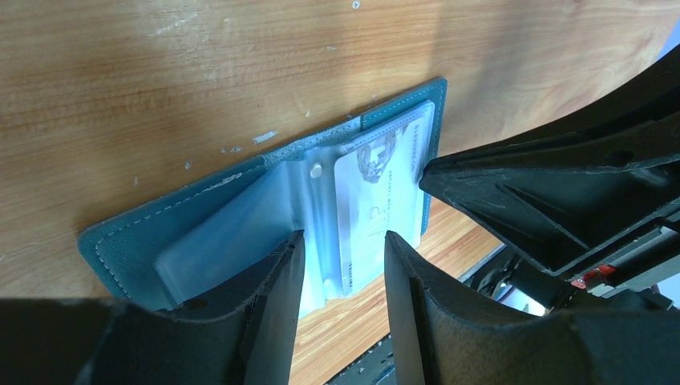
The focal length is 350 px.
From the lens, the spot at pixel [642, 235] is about 14.0 centimeters away.
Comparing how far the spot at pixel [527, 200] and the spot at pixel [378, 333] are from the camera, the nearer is the spot at pixel [527, 200].
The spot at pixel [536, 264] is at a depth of 17.1 centimeters.
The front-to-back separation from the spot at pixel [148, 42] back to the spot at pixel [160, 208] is 2.2 centimeters.
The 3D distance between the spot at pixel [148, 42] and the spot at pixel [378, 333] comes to 25.8 centimeters.
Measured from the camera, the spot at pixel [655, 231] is 13.7 centimeters away.
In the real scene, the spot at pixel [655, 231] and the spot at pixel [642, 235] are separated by 0.4 centimeters, point to point.
